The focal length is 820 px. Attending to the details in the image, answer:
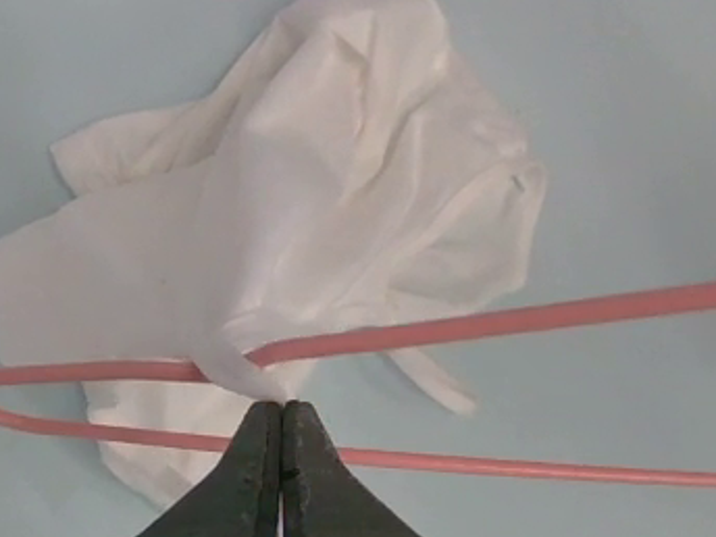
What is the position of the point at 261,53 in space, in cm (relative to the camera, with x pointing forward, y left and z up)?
(38.3, 4.6, 10.0)

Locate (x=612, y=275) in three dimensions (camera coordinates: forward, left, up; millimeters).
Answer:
(404, -122, -4)

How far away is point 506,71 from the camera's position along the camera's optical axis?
1.348 ft

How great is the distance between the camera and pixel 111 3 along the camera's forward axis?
37.4cm

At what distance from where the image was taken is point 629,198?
41.3 centimetres

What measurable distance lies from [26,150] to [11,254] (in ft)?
0.173

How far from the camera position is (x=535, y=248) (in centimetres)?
39.8

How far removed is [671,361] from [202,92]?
0.257 m

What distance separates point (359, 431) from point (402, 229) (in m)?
0.092

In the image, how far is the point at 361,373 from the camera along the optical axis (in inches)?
14.43

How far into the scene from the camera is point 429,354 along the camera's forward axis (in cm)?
37.5

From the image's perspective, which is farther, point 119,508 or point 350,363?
point 350,363

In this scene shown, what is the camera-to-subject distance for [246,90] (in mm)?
378

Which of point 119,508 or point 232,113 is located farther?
point 232,113

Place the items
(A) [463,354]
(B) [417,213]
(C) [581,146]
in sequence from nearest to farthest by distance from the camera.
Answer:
(B) [417,213], (A) [463,354], (C) [581,146]

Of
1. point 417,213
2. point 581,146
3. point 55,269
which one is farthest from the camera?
point 581,146

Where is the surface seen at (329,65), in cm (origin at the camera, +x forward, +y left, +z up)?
(34.4, 1.2, 8.4)

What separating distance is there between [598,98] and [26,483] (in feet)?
1.066

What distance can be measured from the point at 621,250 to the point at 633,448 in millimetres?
95

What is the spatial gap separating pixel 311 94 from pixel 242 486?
0.833 feet

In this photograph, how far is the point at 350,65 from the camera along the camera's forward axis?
35.8 cm

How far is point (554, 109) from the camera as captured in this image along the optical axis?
413 mm

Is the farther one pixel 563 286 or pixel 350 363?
pixel 563 286
